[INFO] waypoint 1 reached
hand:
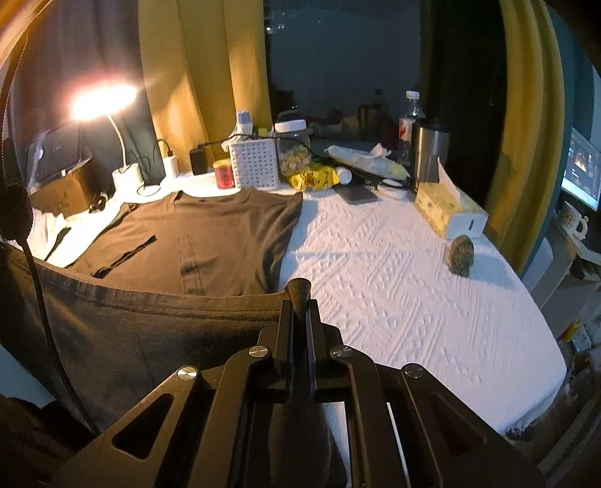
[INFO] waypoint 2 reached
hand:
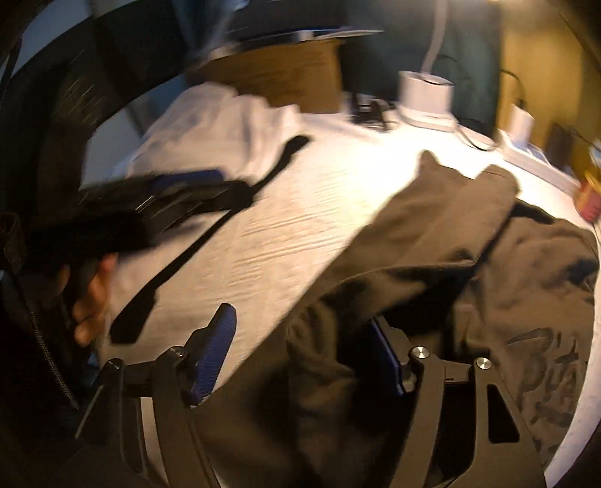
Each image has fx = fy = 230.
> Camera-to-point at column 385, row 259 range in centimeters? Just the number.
15.2
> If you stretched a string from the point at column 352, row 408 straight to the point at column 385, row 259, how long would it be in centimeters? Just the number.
9.9
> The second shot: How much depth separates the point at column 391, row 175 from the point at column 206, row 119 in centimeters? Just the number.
4.5
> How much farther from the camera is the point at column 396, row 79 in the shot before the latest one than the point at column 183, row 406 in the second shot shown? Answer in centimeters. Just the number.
57.8
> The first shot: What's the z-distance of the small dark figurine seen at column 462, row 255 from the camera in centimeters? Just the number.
24.2
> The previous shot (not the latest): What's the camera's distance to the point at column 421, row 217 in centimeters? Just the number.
37.4
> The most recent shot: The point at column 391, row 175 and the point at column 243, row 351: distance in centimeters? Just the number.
21.0
